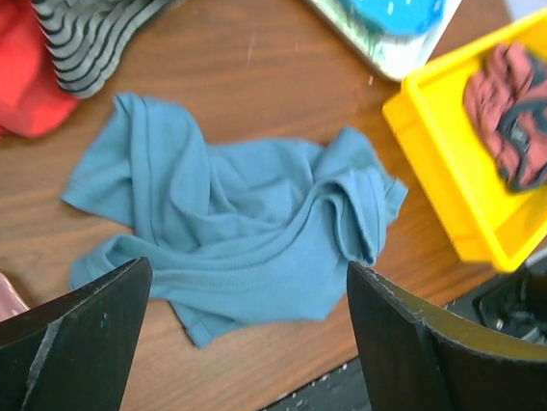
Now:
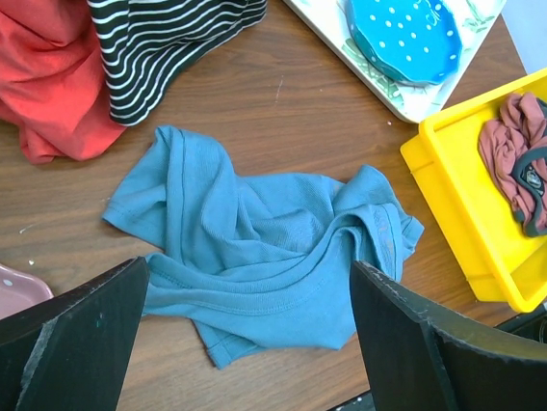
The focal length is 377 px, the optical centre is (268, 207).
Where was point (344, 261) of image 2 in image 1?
[325, 231]
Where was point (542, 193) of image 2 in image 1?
[527, 148]
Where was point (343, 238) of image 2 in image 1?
[323, 207]
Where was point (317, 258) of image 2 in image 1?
[297, 229]
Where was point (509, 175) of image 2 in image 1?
[495, 131]
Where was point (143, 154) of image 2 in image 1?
[103, 127]
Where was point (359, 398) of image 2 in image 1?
[345, 366]
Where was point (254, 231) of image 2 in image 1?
[229, 203]
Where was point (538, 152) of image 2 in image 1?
[524, 106]
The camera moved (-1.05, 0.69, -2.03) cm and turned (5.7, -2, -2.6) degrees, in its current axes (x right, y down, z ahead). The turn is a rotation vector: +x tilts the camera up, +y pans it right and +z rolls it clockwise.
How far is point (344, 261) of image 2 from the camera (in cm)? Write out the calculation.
Same point in image 1: (325, 231)
Lens distortion: small
Corrected for the turn = (325, 231) rotated by (-5.7, 2, 2.6) degrees = (337, 272)
Parallax in y = 272 − 261 = 11 px
Pixels from centre = 272 − 207 = 65 px
Depth = (focal length × move down − pixels from centre × move ahead) / parallax = (377 × 0.69 − 65 × (-2.03)) / 11 = (260.13 − (-131.95)) / 11 = 392.08 / 11 = 35.6 cm
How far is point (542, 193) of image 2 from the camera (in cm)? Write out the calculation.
Same point in image 1: (527, 148)
Lens distortion: small
Corrected for the turn = (527, 148) rotated by (-5.7, 2, 2.6) degrees = (546, 197)
Parallax in x = 546 − 542 = 4 px, too small to triangulate
Estimated depth ≈ 53.4 cm
